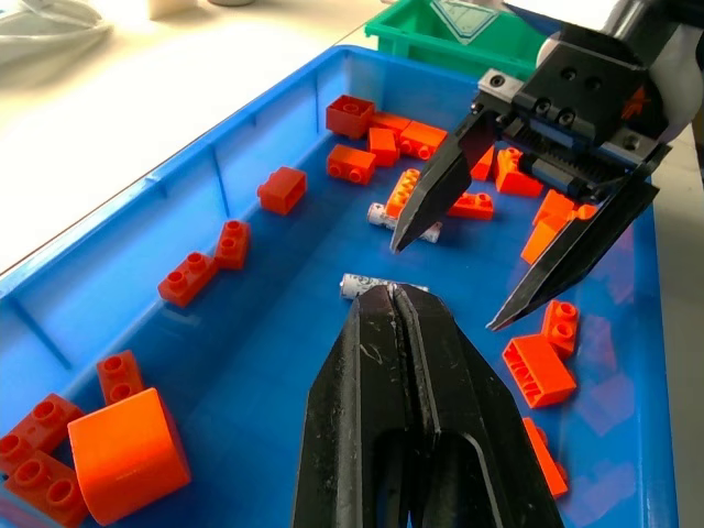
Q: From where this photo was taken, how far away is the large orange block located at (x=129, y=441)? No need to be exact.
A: 154 mm
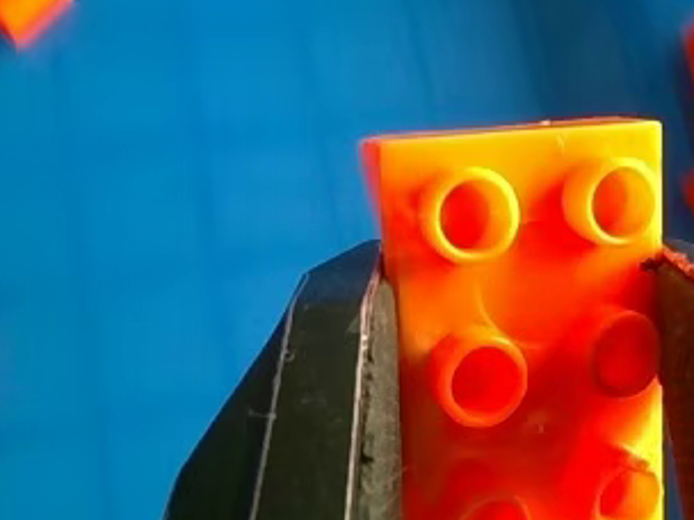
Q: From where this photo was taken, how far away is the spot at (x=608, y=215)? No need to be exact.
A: 91 mm
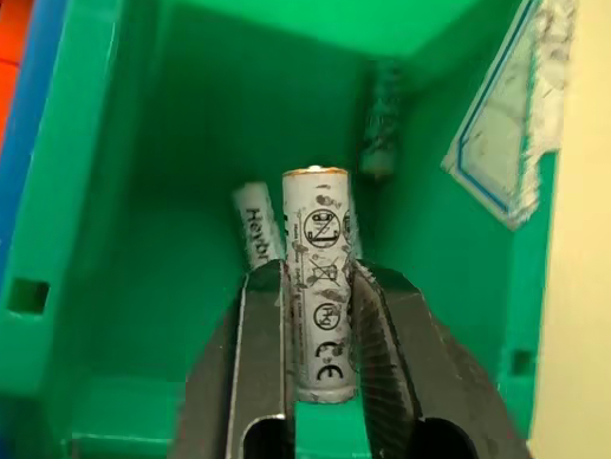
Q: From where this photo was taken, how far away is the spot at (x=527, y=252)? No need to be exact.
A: 121 mm
